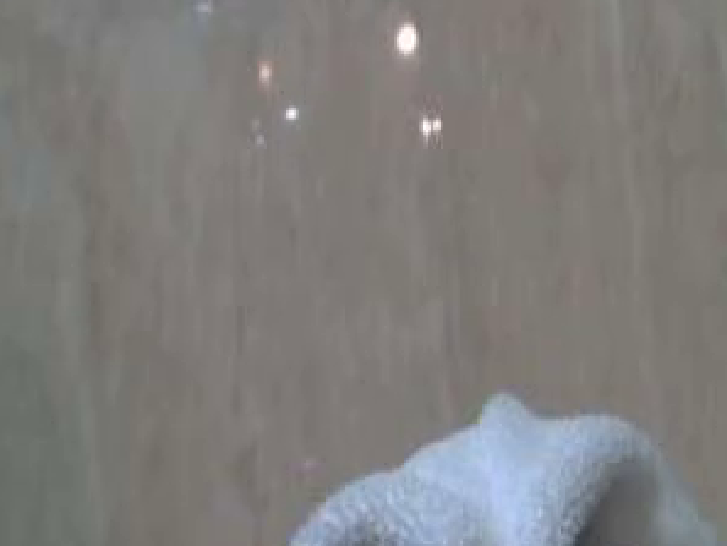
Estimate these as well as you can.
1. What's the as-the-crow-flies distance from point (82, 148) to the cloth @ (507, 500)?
They're about 0.234 metres apart.
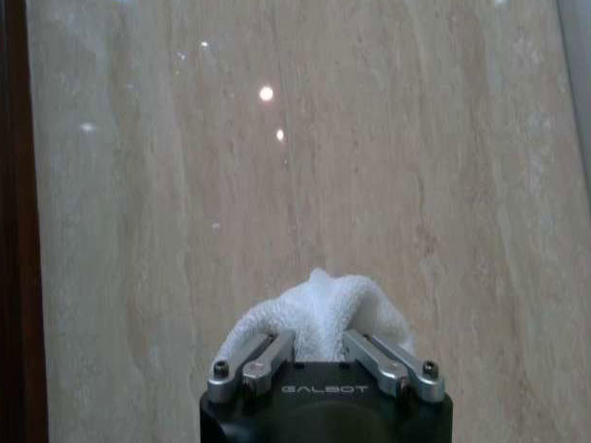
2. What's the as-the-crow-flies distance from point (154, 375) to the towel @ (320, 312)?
They're about 0.169 metres apart.
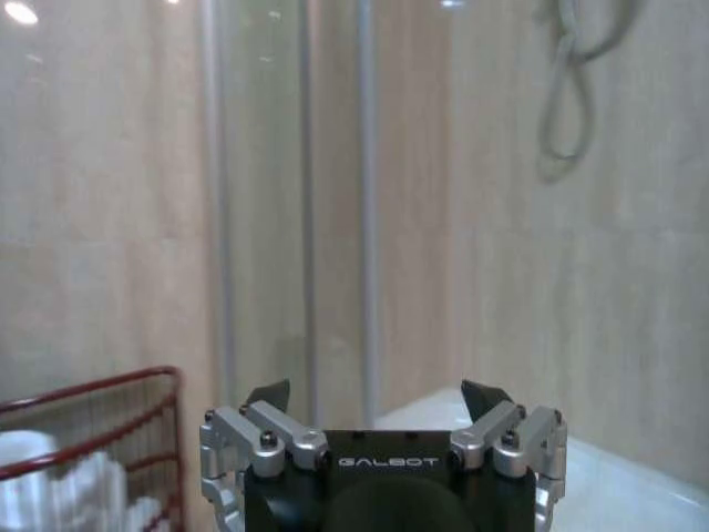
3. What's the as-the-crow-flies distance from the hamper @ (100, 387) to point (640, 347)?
They're about 1.190 metres apart.
